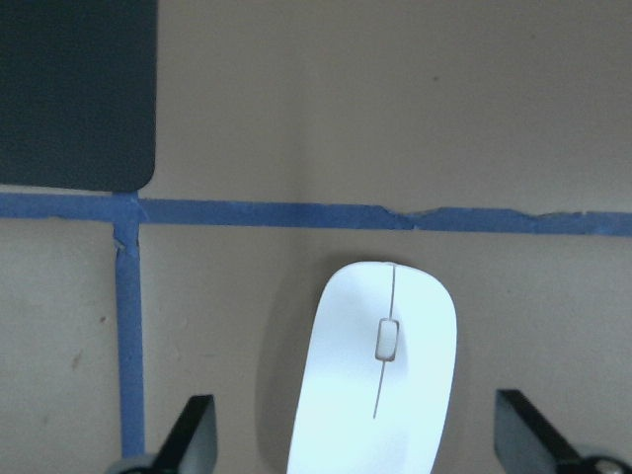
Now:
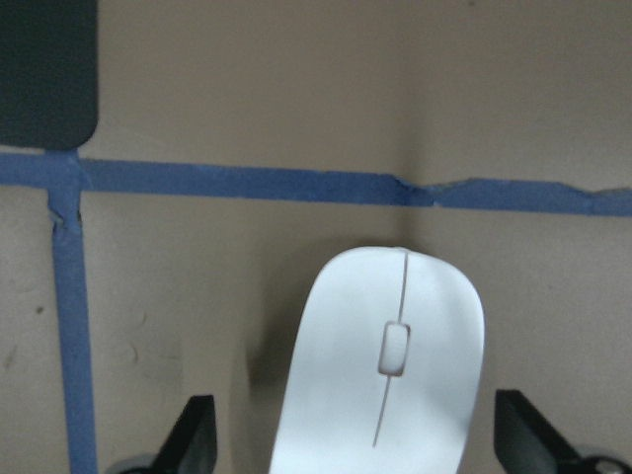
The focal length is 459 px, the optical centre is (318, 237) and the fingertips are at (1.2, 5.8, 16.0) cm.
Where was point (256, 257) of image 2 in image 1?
[276, 272]
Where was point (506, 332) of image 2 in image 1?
[475, 327]
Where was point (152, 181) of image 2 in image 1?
[196, 215]
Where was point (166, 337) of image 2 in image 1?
[204, 339]
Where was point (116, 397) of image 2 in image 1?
[162, 390]
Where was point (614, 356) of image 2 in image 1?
[564, 347]
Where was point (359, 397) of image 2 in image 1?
[361, 380]
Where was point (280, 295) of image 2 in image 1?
[297, 302]
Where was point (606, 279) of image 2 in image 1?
[553, 284]
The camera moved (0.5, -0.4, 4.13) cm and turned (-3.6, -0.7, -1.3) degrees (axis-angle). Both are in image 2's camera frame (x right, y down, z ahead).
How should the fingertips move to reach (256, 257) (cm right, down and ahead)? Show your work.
In image 1: (276, 272)
Lens distortion: small
Without the rotation = (276, 272) rotated by (3.6, 0.7, 1.3) degrees = (281, 242)
Disparity in x = 281 − 256 = 25 px
Pixels from centre = 281 − 318 = -37 px
Depth = (focal length × move right − pixels from centre × move ahead) / disparity = (459 × 0.5 − (-37) × 4.13) / 25 = (229.5 − (-152.81)) / 25 = 382.31 / 25 = 15.3 cm
Right of the camera = (x − centre x) × depth / focal length = (256 − 318) × 15.3 / 459 = -2.1 cm
Down from the camera = (y − centre y) × depth / focal length = (257 − 237) × 15.3 / 459 = 0.7 cm
Offset = (right, down, depth) − fingertips = (-2.1, 0.7, 15.3) − (1.2, 5.8, 16.0) = (-3.3, -5.1, -0.7) cm
Is that point where the fingertips would close? no
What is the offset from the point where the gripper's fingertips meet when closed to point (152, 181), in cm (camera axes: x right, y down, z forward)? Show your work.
In image 1: (196, 215)
Lens distortion: small
Without the rotation = (196, 215) rotated by (3.6, 0.7, 1.3) degrees = (202, 183)
Disparity in x = 202 − 152 = 50 px
Pixels from centre = 202 − 318 = -116 px
Depth = (focal length × move right − pixels from centre × move ahead) / disparity = (459 × 0.5 − (-116) × 4.13) / 50 = (229.5 − (-479.08)) / 50 = 708.58 / 50 = 14.2 cm
Right of the camera = (x − centre x) × depth / focal length = (152 − 318) × 14.2 / 459 = -5.1 cm
Down from the camera = (y − centre y) × depth / focal length = (181 − 237) × 14.2 / 459 = -1.7 cm
Offset = (right, down, depth) − fingertips = (-5.1, -1.7, 14.2) − (1.2, 5.8, 16.0) = (-6.3, -7.5, -1.8) cm
Is that point where the fingertips would close? no
